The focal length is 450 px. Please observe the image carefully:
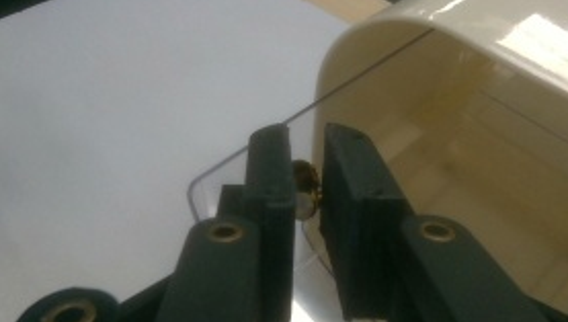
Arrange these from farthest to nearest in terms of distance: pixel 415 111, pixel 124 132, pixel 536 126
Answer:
pixel 124 132
pixel 536 126
pixel 415 111

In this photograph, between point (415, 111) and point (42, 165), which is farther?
point (42, 165)

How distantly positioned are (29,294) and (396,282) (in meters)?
0.280

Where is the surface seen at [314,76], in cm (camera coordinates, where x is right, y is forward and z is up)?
(2.9, 42.3, 8.1)

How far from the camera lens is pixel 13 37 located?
44.3 cm

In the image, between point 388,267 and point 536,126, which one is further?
point 536,126

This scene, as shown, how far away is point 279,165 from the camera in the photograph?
8.9 cm

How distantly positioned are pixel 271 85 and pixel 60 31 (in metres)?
0.238

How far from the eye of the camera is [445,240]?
6.9cm

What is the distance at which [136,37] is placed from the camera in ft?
1.479

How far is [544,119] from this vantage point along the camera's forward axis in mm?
272

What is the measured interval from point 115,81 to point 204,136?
11.3cm

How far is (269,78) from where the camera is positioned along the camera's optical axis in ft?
1.370

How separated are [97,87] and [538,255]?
37.4cm

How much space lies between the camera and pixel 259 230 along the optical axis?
72 millimetres

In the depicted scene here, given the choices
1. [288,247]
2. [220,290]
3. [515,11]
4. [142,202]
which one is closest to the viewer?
[220,290]

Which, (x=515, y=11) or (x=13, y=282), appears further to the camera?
(x=13, y=282)

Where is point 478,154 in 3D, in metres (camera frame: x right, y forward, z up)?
(0.136, 0.318, 0.005)

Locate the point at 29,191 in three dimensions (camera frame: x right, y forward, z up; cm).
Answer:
(-19.1, 32.9, -2.3)

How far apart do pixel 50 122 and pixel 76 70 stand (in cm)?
6.8

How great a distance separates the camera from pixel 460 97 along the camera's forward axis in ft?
0.874

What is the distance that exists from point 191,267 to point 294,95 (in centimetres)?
35.2

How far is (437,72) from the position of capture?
22.5 cm
